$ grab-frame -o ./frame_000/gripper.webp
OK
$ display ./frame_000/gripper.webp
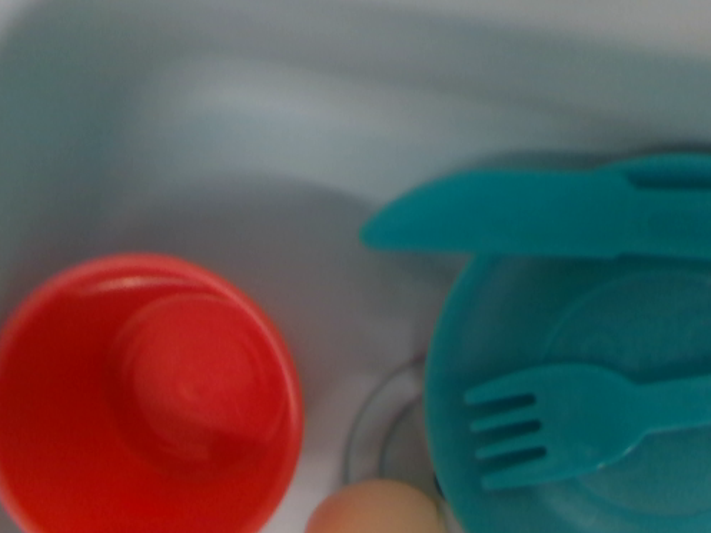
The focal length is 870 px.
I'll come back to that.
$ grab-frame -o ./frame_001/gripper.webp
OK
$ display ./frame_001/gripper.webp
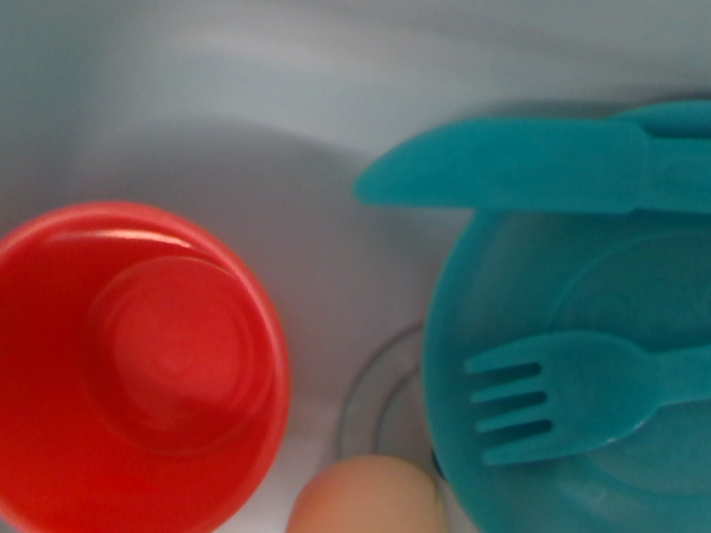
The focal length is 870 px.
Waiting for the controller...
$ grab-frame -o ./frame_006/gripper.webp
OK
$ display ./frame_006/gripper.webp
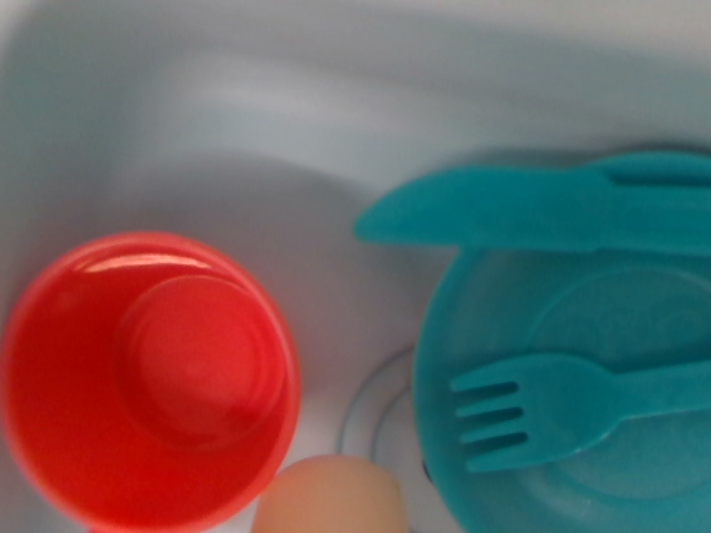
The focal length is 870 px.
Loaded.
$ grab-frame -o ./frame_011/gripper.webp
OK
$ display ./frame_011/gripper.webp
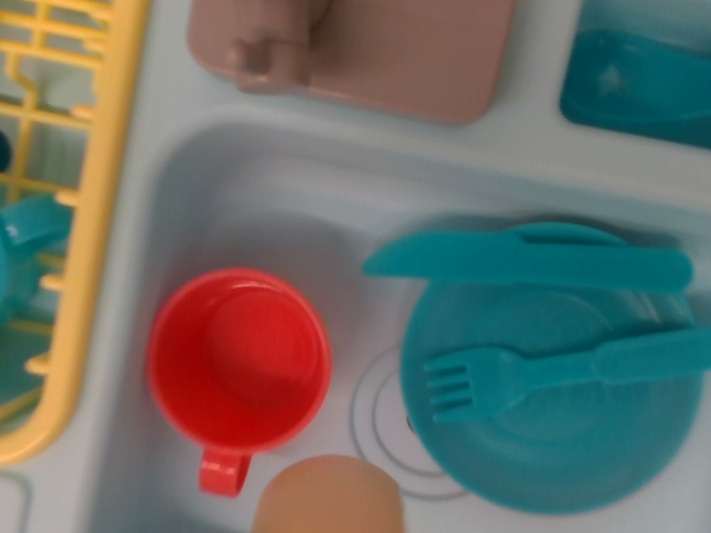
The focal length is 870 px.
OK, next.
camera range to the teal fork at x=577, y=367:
0.29 m
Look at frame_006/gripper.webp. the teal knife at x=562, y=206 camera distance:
0.19 m
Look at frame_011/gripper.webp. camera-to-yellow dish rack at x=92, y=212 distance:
0.25 m
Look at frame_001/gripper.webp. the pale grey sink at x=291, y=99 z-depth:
0.18 m
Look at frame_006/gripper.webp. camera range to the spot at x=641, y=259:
0.19 m
